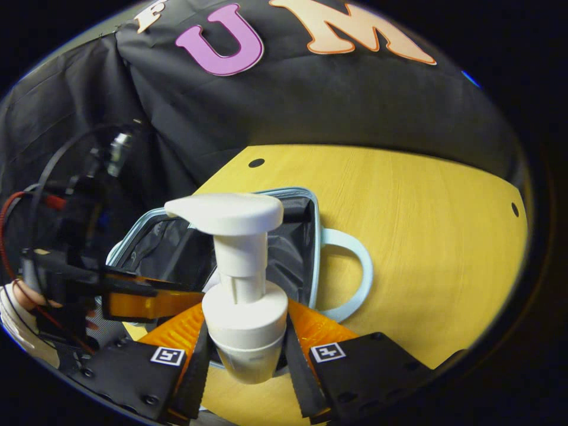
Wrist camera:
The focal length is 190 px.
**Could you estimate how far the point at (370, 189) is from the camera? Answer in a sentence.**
Its depth is about 16.4 inches.

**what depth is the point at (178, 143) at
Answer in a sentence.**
That's 30.7 inches.

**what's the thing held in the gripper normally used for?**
dispensing liquid or foam, like soap

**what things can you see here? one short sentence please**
there's a white pump bottle in a gripper, an open light blue case with a handle, a wooden table, a black cloth with colourful letters, and another gripper on the left.

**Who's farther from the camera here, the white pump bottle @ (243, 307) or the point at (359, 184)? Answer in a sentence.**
The point at (359, 184) is more distant.

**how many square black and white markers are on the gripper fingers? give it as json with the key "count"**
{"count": 2}

